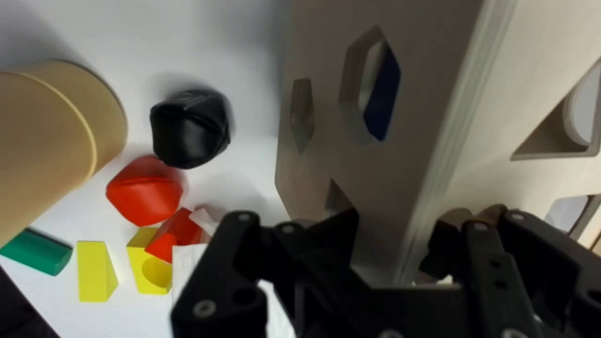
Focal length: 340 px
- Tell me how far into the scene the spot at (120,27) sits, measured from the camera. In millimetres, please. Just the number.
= 251
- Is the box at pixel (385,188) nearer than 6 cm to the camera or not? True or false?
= False
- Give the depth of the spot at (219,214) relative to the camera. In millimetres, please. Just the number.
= 326
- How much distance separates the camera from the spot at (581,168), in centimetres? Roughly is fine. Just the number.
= 13
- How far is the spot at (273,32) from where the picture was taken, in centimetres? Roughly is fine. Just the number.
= 25
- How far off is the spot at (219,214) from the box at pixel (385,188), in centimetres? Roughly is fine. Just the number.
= 24
